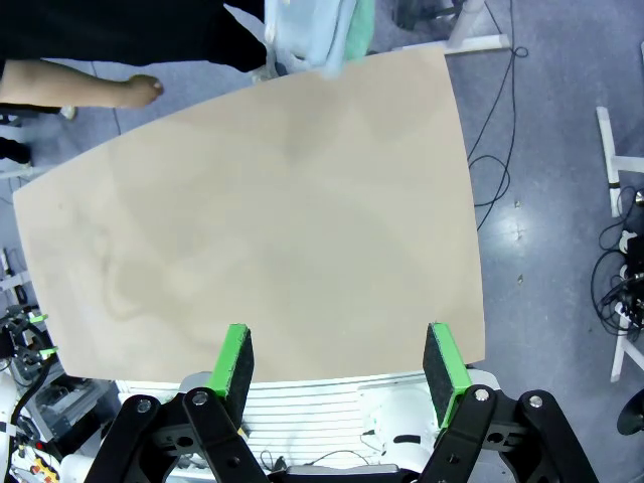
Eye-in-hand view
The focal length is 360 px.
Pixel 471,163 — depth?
Pixel 471,163 sits about 1.42 metres away.
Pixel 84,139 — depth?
Pixel 84,139 sits about 1.72 metres away.
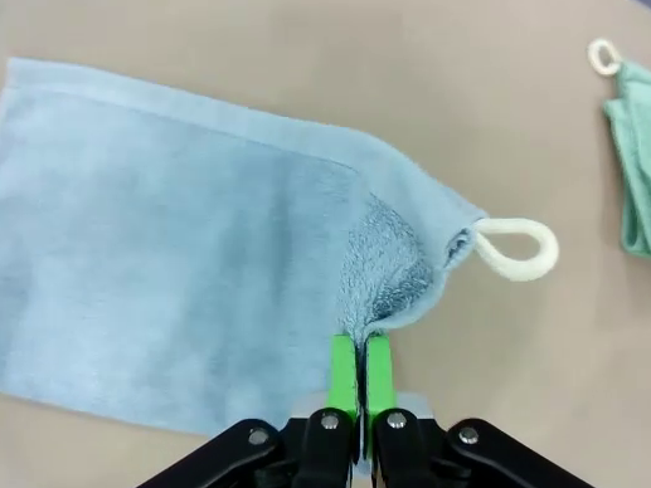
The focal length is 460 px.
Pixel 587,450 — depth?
Pixel 587,450 sits about 0.30 metres away.
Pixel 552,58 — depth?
Pixel 552,58 sits about 0.28 metres away.
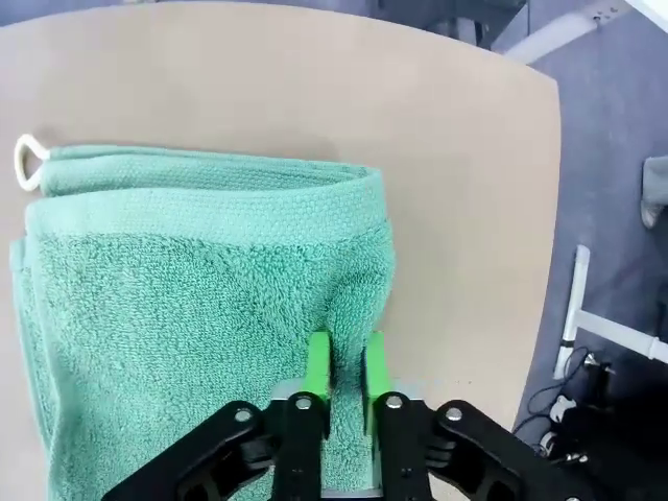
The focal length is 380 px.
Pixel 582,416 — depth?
Pixel 582,416 sits about 1.11 metres away.
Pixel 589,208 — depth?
Pixel 589,208 sits about 1.20 metres away.
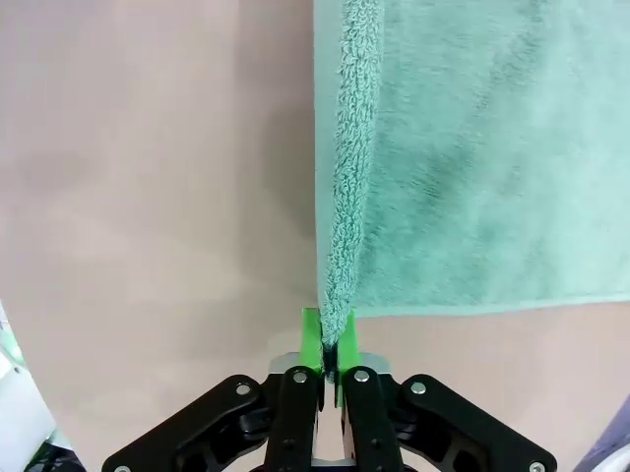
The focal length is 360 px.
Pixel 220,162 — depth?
Pixel 220,162 sits about 0.15 metres away.
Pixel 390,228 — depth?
Pixel 390,228 sits about 0.16 metres away.
